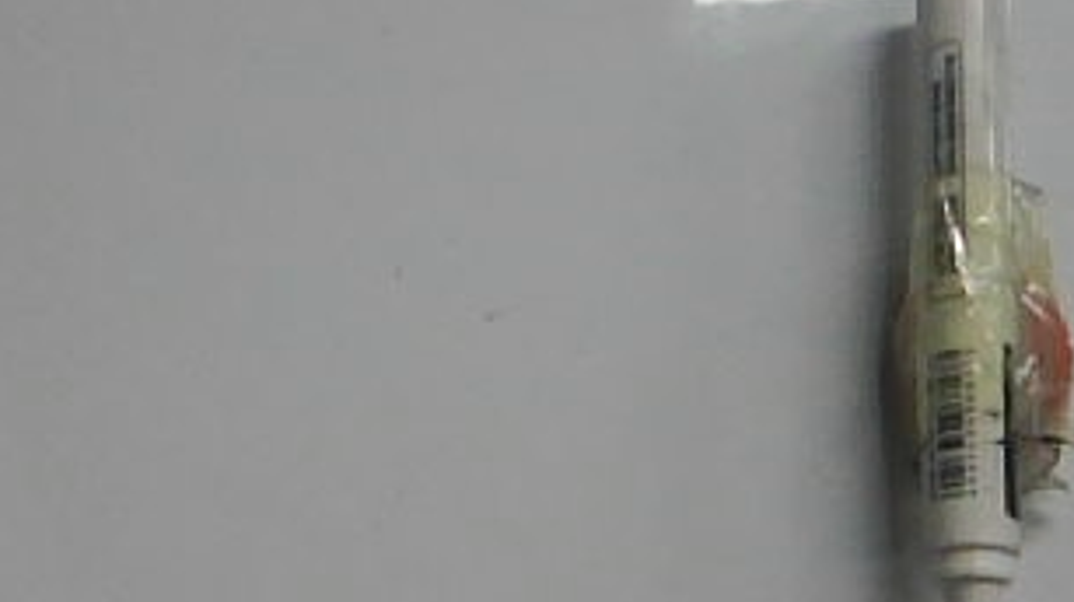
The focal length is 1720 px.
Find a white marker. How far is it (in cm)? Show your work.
Location: (963, 302)
Edge pixels: (911, 308), (1019, 308)
Span in pixels = 1019 - 911 = 108 px
True span: about 1.7 cm
Distance from the camera = focal length * true span / span in pixels = 1720 * 1.7 / 108 = 27.1 cm
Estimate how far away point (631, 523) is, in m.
0.287
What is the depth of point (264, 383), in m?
0.293
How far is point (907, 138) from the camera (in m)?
0.301
